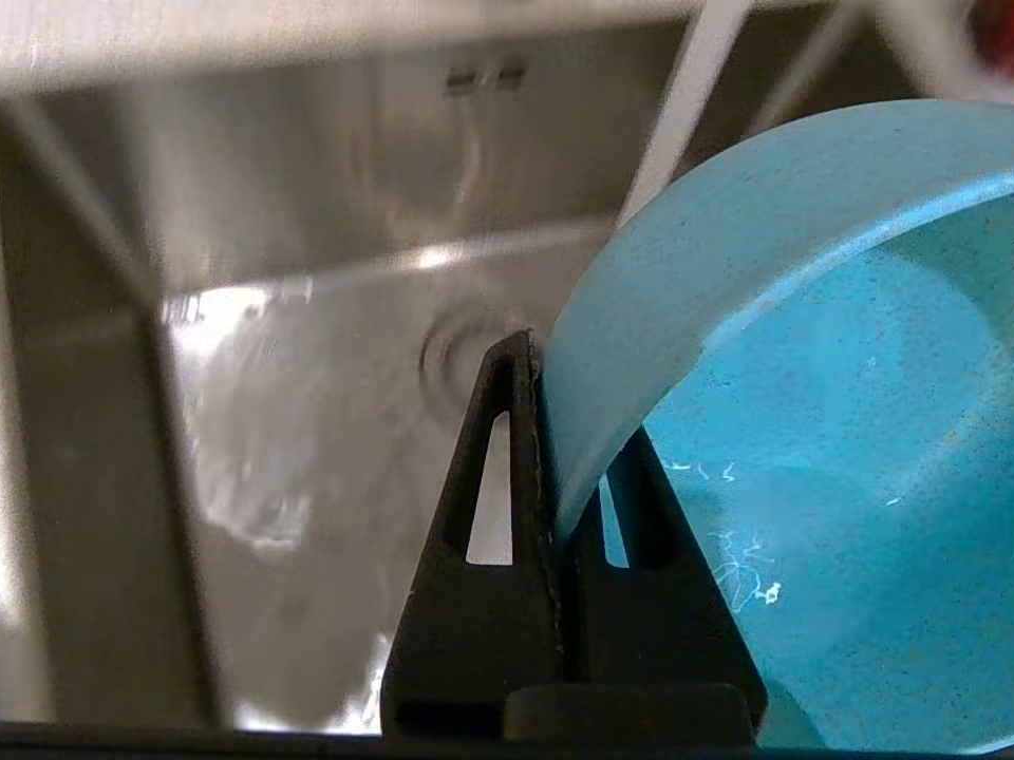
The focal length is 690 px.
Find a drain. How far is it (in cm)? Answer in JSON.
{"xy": [472, 325], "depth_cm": 51.8}
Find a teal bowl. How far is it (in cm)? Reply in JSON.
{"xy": [862, 304], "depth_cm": 14.0}
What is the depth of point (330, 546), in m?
0.451
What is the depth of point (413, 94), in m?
0.398
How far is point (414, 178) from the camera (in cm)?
45.6
